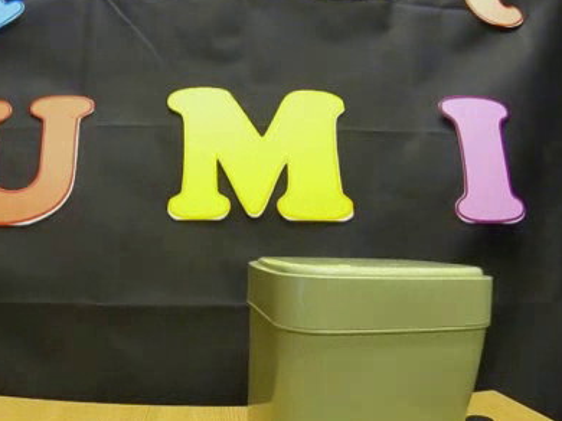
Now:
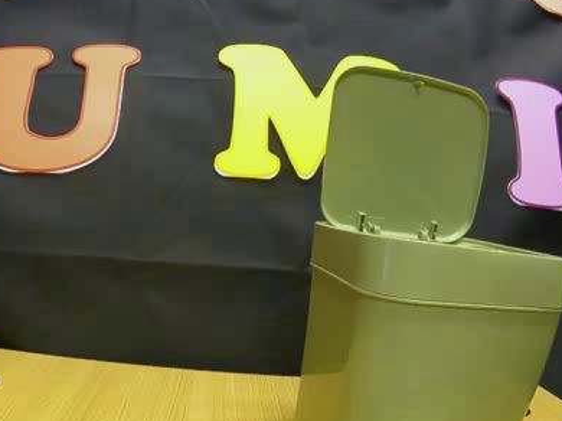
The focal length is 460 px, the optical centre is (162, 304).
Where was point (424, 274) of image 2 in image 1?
[337, 305]
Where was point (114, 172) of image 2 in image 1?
[73, 221]
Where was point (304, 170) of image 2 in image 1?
[253, 209]
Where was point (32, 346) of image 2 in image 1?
[4, 391]
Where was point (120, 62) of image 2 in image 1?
[74, 113]
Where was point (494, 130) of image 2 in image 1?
[438, 151]
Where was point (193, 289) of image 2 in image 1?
[154, 328]
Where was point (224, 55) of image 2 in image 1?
[172, 100]
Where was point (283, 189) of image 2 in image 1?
[233, 228]
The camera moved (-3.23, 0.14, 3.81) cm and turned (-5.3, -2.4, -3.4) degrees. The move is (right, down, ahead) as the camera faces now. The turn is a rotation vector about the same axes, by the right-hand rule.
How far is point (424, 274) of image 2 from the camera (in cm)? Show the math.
In image 1: (337, 305)
Lens distortion: too large to triangulate
Estimated depth ≈ 25.5 cm
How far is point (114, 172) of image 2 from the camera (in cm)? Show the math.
In image 1: (73, 221)
Lens distortion: too large to triangulate
Estimated depth ≈ 73.0 cm
